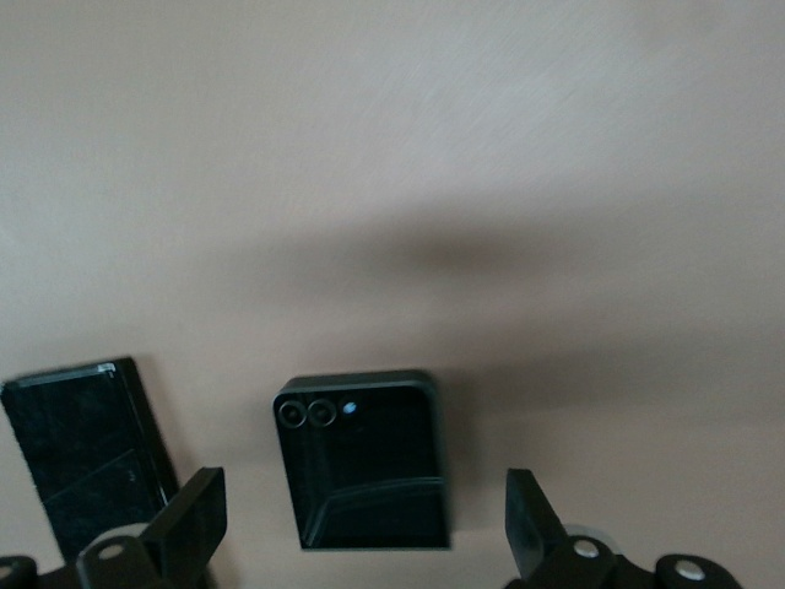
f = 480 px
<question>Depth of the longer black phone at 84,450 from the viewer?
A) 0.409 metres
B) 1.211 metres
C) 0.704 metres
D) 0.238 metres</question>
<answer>D)</answer>
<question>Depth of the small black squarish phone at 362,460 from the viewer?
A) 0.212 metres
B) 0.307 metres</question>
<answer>A)</answer>
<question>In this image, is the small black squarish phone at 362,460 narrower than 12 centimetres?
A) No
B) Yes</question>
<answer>B)</answer>
